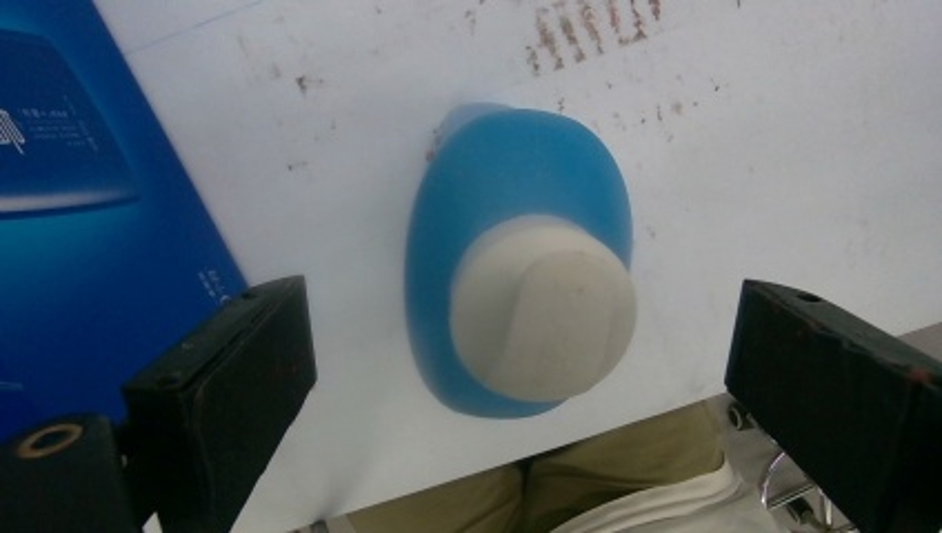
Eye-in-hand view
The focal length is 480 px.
What distance is the rounded off-white cap at pixel column 540, row 318 from the camera at?
Answer:
7.5 centimeters
Edge to edge, how wide is the rounded off-white cap at pixel column 540, row 318?
Answer:
3.1 centimeters
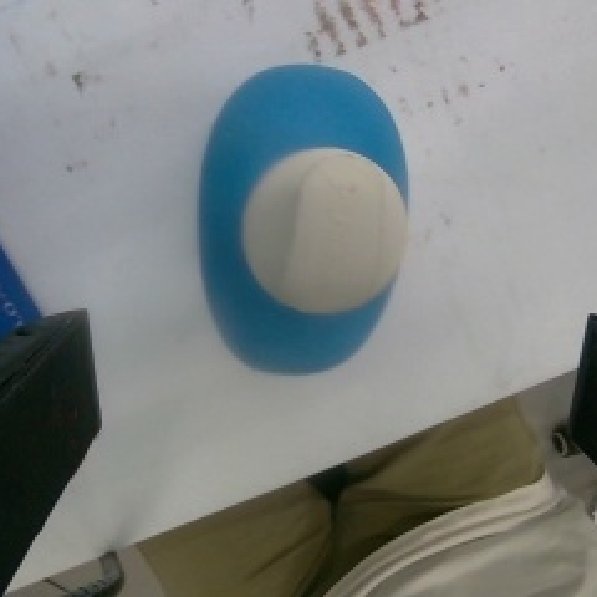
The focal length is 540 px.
What distance is the rounded off-white cap at pixel column 324, row 220 from the camera at?
Answer:
9.8 centimeters
